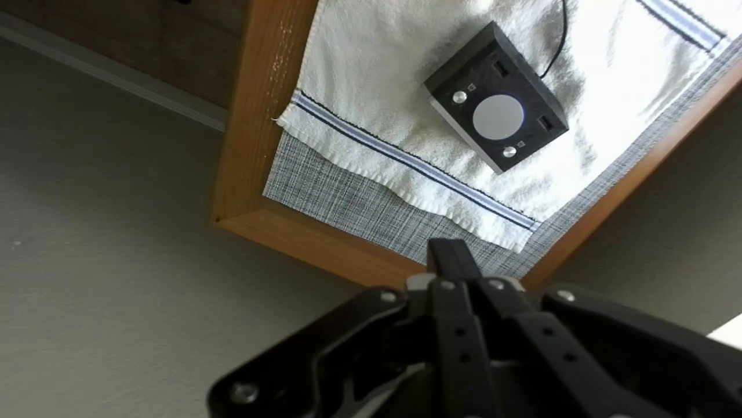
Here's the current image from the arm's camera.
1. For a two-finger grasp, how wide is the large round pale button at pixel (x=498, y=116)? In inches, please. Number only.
1.6
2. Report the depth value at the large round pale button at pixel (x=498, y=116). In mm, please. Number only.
340
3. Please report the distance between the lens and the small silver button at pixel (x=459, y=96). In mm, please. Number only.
338
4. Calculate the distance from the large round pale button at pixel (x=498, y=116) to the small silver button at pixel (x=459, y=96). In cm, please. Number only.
3.5
